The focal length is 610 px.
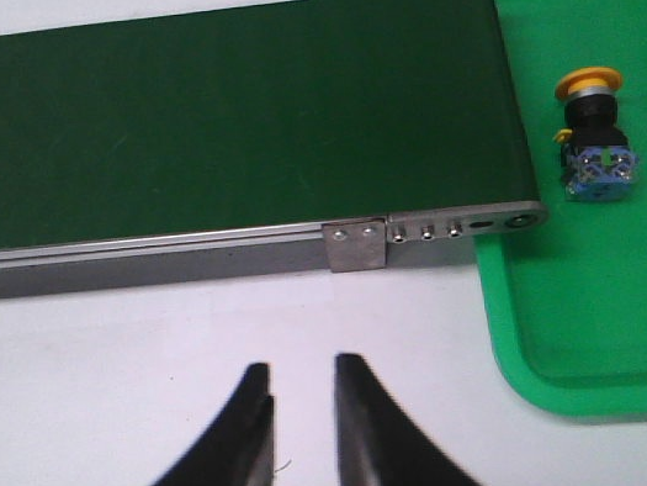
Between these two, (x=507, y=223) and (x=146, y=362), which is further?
(x=146, y=362)

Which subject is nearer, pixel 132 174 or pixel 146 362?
pixel 132 174

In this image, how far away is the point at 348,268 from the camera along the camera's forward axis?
0.366 m

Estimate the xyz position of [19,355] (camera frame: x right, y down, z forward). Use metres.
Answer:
(-0.185, 0.068, 0.365)

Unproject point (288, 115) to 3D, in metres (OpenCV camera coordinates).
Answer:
(-0.019, -0.070, 0.334)

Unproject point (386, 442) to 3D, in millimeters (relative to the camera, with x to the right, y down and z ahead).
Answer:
(8, 27, 82)

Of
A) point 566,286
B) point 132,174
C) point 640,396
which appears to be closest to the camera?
point 640,396

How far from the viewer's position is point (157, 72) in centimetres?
35.2

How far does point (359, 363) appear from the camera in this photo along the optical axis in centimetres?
11.1

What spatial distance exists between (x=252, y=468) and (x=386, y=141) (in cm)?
26.2

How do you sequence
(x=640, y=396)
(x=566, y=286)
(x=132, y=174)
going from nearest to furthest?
(x=640, y=396)
(x=132, y=174)
(x=566, y=286)

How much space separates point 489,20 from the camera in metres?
0.350

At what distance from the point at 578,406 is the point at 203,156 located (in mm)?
227

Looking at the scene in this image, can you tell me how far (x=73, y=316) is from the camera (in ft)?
1.224

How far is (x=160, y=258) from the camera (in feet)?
1.072

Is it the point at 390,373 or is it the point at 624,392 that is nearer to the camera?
the point at 624,392

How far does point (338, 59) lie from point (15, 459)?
291 mm

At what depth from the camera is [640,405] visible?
297 mm

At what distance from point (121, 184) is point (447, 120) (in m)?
0.178

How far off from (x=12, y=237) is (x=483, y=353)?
0.264 m

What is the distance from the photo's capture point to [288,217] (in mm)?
310

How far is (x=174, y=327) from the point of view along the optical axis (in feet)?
1.202

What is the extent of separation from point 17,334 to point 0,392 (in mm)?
35
